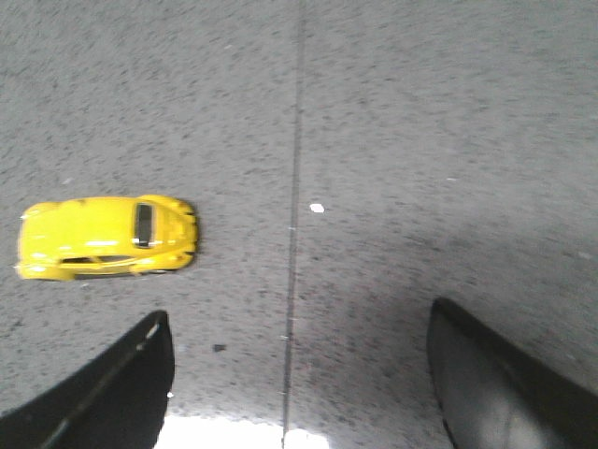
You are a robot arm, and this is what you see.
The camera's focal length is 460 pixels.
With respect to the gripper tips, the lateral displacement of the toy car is 4.5 inches left.
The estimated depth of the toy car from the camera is 10.1 inches.
